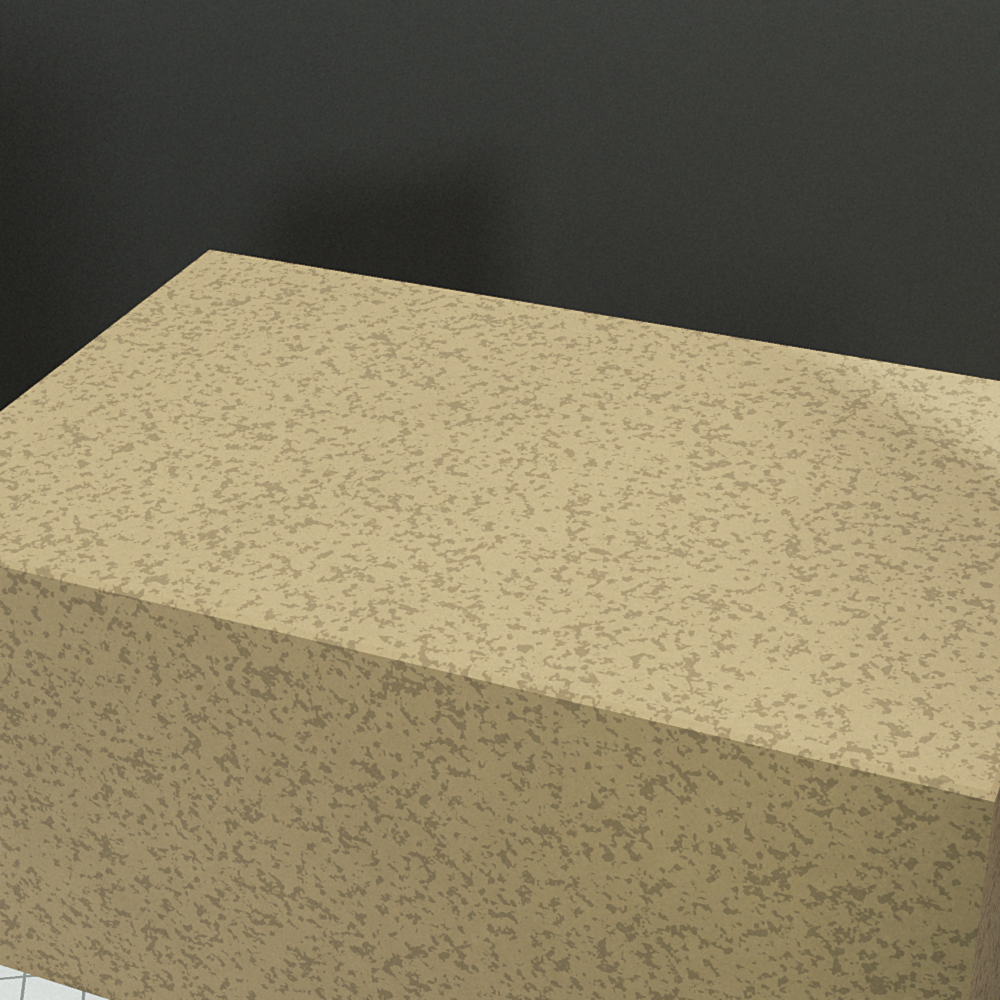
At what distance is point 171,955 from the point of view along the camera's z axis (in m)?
0.339

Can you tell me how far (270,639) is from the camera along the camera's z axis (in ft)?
0.965

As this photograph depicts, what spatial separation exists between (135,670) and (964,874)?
0.125 metres

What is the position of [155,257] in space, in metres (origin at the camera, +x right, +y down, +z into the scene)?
(-0.126, -0.089, 0.748)

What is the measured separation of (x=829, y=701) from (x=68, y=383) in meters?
0.153

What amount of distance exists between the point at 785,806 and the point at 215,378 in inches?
5.42

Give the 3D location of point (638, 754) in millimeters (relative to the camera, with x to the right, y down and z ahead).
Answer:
(19, 34, 277)

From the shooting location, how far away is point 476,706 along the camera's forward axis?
0.285 m

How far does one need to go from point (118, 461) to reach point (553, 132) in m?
0.433

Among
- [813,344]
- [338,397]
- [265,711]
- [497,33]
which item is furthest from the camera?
[813,344]

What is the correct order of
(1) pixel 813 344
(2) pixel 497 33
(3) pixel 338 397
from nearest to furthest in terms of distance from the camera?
(3) pixel 338 397 → (2) pixel 497 33 → (1) pixel 813 344

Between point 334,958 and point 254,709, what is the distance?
47 mm

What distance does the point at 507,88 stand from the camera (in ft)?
2.393

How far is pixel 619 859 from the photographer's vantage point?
0.945 ft

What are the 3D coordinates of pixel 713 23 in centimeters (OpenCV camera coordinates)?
(7.6, -16.9, 72.5)

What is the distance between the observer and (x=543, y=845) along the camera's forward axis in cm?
29.3

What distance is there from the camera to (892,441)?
33.4 centimetres

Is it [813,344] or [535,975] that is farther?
[813,344]

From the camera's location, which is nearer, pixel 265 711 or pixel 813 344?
pixel 265 711

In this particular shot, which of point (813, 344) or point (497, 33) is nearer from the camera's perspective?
point (497, 33)

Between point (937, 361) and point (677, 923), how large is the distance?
55.0 centimetres

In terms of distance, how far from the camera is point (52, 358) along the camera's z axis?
0.765 meters

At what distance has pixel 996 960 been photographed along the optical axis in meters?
0.306
